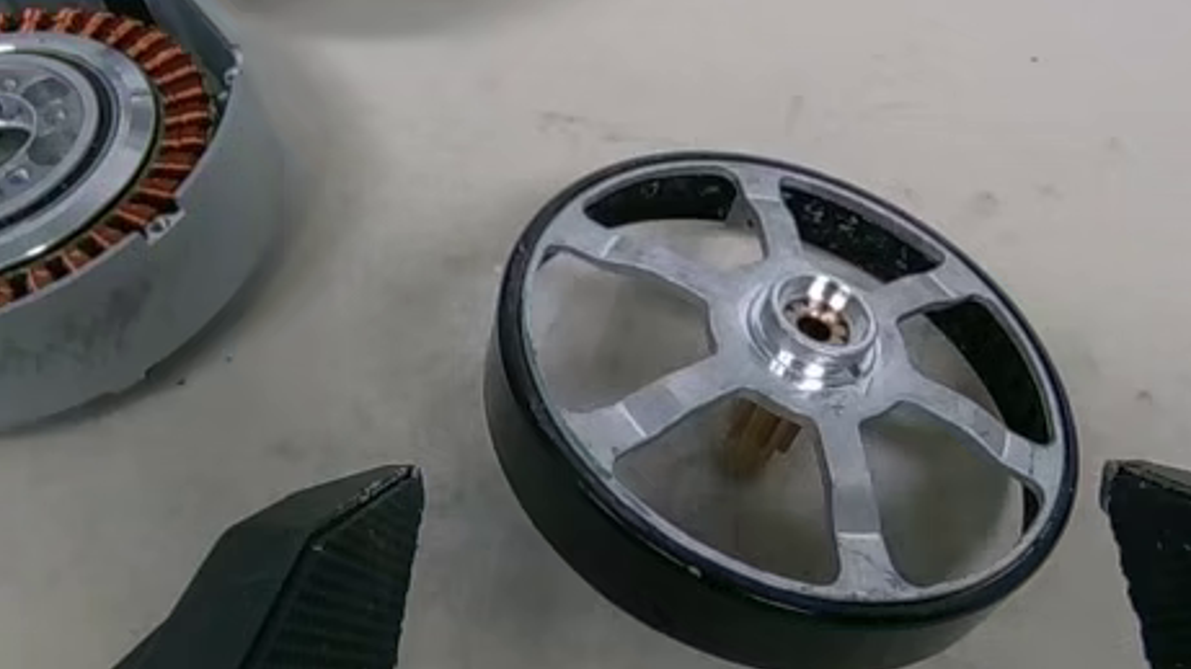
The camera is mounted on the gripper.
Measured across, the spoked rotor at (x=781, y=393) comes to 7 cm.
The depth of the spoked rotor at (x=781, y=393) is 13 cm.
